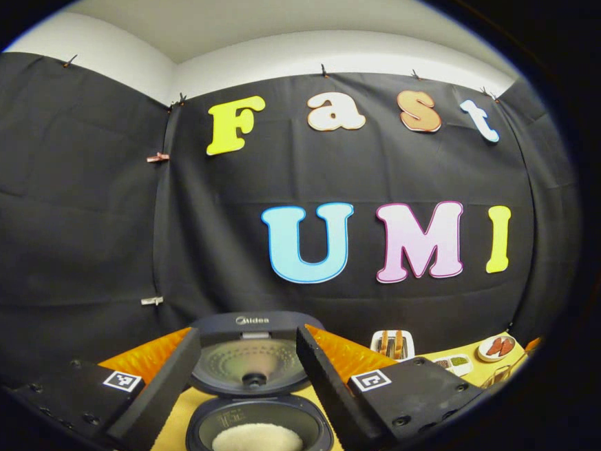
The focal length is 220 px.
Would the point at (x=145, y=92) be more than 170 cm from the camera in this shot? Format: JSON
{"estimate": false}

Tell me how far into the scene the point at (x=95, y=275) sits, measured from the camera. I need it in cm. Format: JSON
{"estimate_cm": 49.8}

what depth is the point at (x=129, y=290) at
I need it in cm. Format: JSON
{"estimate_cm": 63.9}

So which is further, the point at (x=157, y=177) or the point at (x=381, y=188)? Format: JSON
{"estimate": "point at (x=157, y=177)"}

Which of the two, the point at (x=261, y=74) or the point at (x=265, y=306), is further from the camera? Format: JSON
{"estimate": "point at (x=261, y=74)"}

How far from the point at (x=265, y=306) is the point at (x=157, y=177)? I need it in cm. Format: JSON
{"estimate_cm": 83.9}

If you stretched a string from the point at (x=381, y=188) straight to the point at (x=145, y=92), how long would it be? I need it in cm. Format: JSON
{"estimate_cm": 136.5}

